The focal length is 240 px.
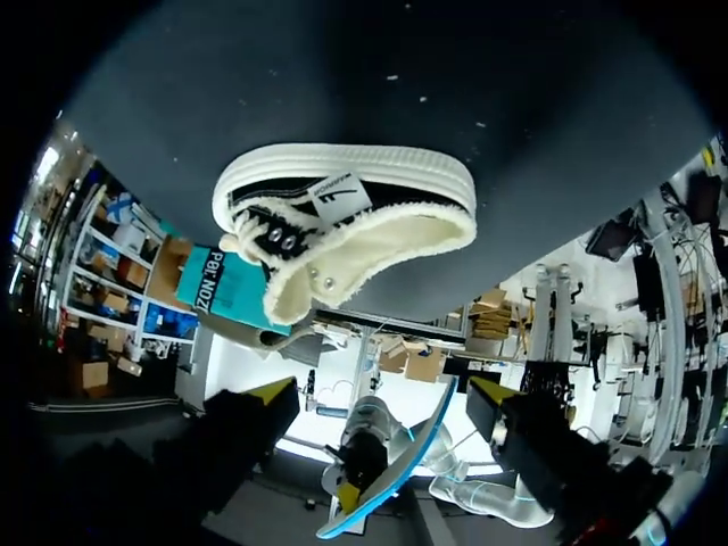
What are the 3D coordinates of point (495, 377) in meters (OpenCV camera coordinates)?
(1.485, 1.101, 2.670)

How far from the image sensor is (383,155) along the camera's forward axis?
5.89 inches

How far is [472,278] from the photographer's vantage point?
1.165 feet

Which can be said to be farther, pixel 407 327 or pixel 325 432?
pixel 325 432

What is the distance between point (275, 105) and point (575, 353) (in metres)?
3.804

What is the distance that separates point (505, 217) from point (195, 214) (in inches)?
17.78

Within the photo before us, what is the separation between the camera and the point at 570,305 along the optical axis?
1445mm

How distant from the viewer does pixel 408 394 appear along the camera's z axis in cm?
299.8

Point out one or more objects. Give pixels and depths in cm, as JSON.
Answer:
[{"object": "shoe", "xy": [342, 222], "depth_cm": 14.3}, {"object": "shoebox", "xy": [233, 290], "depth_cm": 44.2}]

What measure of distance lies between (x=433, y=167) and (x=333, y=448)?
364 millimetres

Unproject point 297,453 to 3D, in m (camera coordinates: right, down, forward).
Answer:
(-1.203, 2.374, 2.762)

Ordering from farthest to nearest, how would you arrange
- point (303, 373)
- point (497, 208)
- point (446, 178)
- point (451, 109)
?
point (303, 373)
point (497, 208)
point (446, 178)
point (451, 109)

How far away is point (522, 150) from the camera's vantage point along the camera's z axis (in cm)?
11.9

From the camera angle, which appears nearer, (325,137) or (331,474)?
(325,137)

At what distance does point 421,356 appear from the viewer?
181.5 cm

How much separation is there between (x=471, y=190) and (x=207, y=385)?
4434 mm

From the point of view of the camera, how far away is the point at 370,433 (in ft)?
1.229

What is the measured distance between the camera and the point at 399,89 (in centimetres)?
10.2
